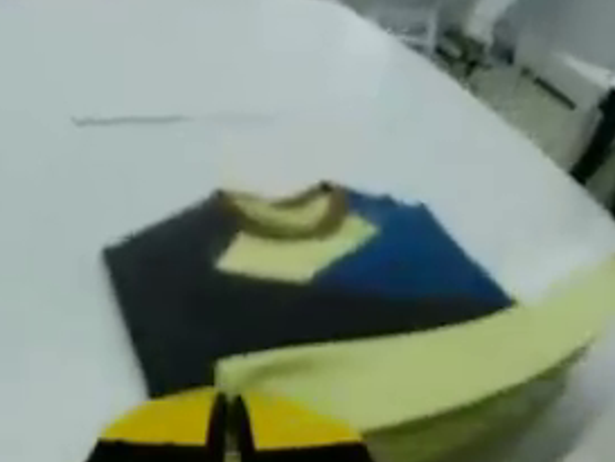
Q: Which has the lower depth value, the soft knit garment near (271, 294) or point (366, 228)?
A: soft knit garment near (271, 294)
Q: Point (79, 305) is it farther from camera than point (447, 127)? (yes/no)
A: no
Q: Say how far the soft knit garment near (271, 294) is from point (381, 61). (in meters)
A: 0.659
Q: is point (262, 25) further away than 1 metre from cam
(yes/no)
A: no
